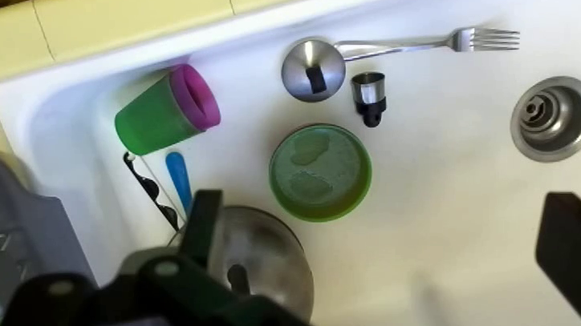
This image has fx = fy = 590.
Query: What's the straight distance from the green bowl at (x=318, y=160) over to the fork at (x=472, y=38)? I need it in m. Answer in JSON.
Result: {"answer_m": 0.222}
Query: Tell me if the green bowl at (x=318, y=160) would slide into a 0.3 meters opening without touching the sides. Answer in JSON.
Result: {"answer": true}
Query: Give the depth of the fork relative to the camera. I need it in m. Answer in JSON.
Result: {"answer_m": 0.666}
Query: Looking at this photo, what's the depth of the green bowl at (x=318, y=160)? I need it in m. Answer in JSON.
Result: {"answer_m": 0.689}
